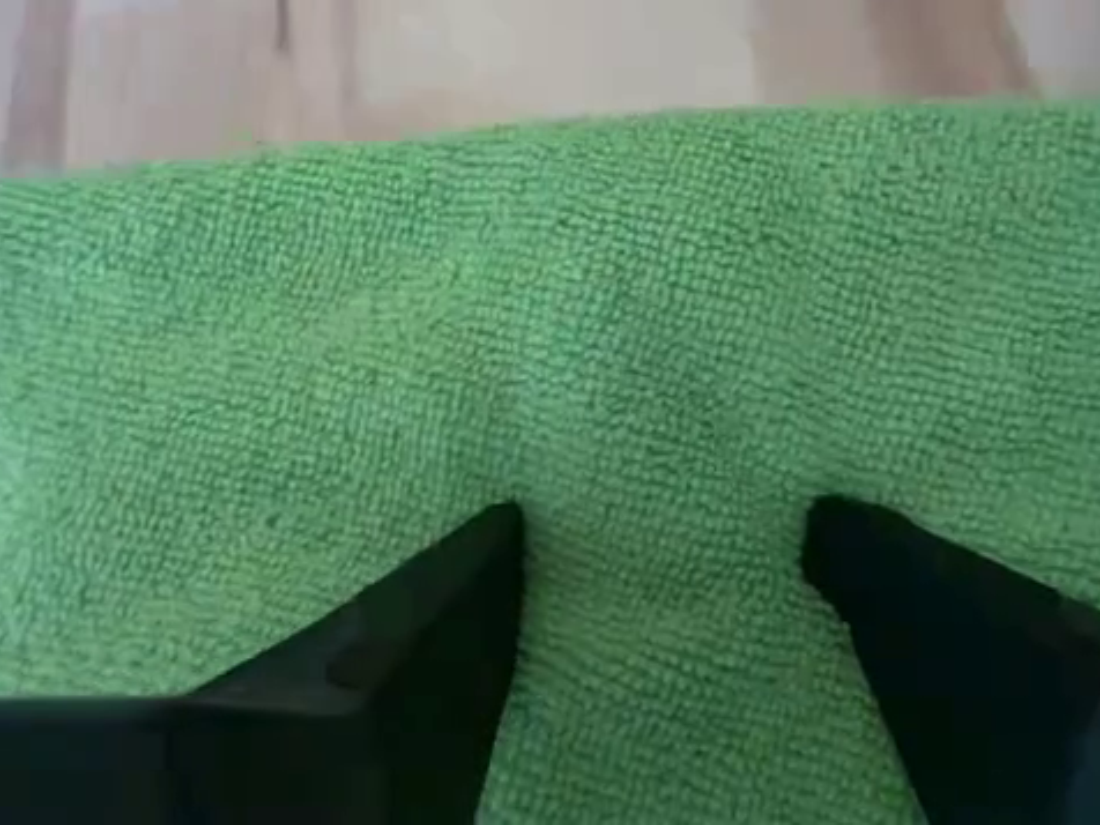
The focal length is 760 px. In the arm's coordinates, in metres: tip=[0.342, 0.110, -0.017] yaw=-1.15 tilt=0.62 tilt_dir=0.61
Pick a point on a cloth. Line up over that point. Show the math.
Cloth: pixel (978, 315)
Where the gripper would land: (686, 540)
Error right in the image ≈ 0.040 m
Error up in the image ≈ 0.028 m
Image right, in the arm's axes = (cos(yaw), sin(yaw)) = (cos(-1.15), sin(-1.15)) = (0.408, -0.913)
Image up, in the arm's axes = (-sin(yaw), cos(yaw)) = (0.913, 0.408)
Move = error right * image right + error up * image up = 0.040 * (0.408, -0.913) + 0.028 * (0.913, 0.408) = (0.042, -0.025) m
Goal = tip + move = (0.342, 0.110) + (0.042, -0.025) = (0.384, 0.085) m
Length of the move = sqrt(0.042^2 + (-0.025)^2) = 0.049 m
Lined up already (within 0.02 m)? 0.049 >= 0.02, so no
